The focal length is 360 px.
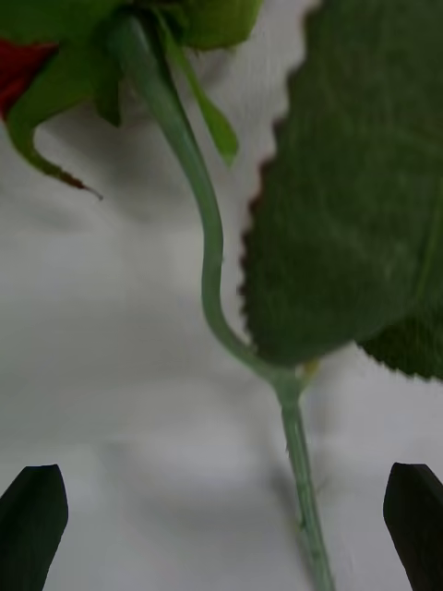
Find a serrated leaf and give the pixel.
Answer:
[351, 186]

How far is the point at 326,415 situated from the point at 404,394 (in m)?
0.026

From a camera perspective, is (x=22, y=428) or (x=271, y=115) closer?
(x=271, y=115)

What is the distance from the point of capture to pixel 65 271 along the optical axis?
10.8 cm

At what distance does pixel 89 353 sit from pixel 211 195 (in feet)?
0.203

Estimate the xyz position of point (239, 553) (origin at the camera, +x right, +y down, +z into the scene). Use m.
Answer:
(0.009, 0.096, 0.134)

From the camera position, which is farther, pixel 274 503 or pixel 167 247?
pixel 274 503

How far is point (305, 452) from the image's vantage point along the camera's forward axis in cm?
12.1

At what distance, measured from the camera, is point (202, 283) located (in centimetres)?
10.8

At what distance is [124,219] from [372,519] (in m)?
0.135

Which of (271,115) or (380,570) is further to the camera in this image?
(380,570)

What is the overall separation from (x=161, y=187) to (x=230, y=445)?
0.086 metres

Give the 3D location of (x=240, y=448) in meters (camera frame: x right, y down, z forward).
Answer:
(0.008, 0.052, 0.123)

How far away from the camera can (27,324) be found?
0.369 feet

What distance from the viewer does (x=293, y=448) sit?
0.121 m

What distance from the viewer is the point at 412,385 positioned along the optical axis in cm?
11.7

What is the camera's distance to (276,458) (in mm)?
124

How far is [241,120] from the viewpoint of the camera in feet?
0.320
